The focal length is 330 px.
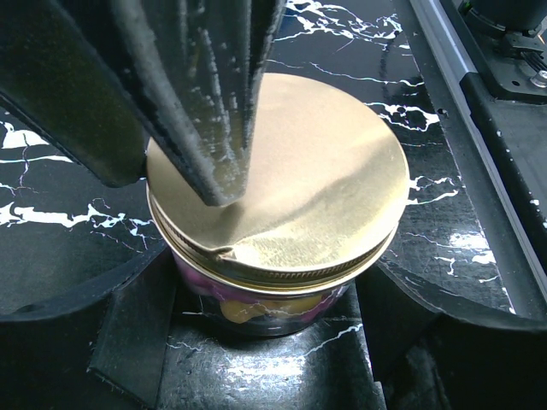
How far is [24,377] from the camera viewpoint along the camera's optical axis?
57 millimetres

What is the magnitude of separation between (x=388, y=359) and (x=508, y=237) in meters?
0.15

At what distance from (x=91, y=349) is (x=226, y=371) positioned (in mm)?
69

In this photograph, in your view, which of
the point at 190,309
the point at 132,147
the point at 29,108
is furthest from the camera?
the point at 190,309

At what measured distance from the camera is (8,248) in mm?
145

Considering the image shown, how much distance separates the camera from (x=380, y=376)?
0.373ft

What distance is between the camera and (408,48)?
27.5 centimetres

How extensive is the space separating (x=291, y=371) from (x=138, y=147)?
0.341ft

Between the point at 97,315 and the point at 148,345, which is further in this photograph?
the point at 148,345

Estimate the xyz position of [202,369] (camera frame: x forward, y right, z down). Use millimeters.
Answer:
(131, -29, 64)

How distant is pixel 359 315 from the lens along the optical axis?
151mm

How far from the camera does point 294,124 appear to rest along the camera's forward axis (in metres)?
0.11

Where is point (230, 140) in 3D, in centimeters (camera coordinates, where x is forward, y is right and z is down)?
(7.0, -0.9, -1.4)

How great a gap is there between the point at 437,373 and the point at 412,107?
0.659 feet

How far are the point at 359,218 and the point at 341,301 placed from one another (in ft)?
0.24

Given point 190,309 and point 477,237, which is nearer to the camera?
point 190,309

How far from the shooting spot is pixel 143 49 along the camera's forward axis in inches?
1.72

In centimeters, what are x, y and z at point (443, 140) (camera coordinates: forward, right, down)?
(22.1, 11.2, -4.5)

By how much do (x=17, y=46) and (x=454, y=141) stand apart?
253 millimetres

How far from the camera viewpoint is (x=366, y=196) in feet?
0.32

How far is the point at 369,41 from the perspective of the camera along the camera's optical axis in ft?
0.90

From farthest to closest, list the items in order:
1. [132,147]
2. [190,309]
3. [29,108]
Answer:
[190,309], [132,147], [29,108]

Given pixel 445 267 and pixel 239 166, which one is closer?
pixel 239 166
